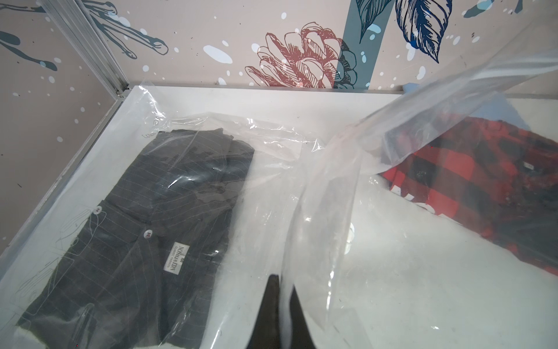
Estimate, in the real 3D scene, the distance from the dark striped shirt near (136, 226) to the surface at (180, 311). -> Around 5 inches
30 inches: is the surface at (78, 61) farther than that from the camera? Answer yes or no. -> No
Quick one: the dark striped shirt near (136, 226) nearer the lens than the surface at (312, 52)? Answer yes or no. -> Yes
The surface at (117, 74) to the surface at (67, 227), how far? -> Around 14 inches
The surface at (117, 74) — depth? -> Around 19 inches
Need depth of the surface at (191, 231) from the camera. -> Around 11 inches
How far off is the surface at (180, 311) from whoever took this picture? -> Around 9 inches
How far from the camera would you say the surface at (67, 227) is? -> Around 12 inches
